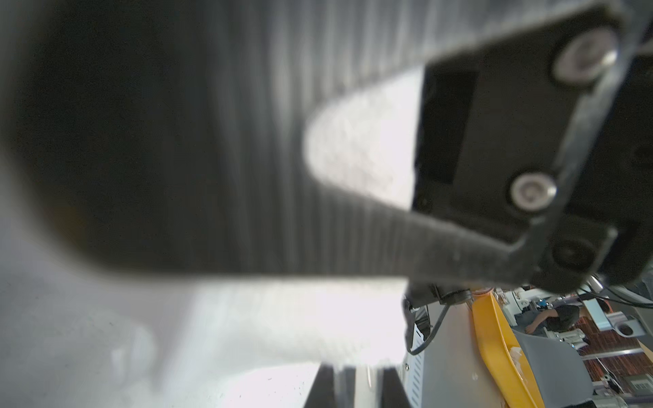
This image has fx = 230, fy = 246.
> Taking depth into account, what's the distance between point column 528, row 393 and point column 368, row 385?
56.6 cm
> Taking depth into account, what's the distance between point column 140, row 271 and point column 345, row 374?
6.6 cm
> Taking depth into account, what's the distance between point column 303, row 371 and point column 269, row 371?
4.1 cm
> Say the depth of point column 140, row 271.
3.4 cm
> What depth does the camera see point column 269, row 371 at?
21.2 cm
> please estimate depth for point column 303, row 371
23.8 cm
